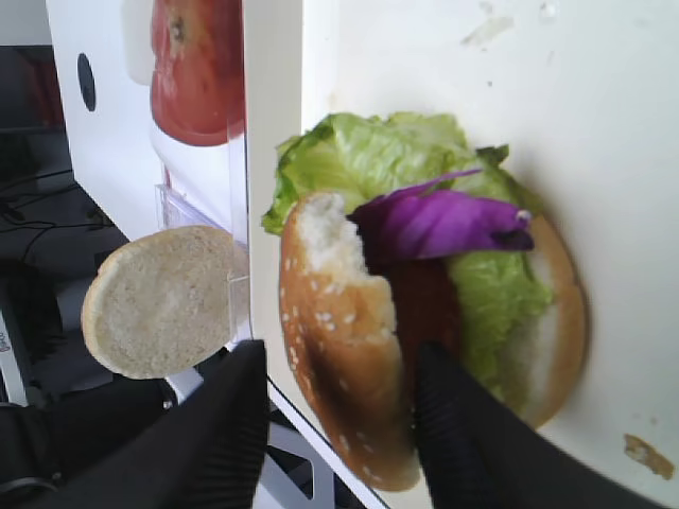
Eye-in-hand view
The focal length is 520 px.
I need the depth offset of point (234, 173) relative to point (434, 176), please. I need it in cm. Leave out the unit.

9.4

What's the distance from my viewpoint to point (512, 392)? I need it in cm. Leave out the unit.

14.5

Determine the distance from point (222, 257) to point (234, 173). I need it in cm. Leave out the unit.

6.4

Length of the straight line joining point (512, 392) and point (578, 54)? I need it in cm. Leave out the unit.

9.1

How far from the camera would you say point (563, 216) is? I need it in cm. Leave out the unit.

14.4

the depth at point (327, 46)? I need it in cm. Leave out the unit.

21.1

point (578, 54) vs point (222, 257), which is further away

point (222, 257)

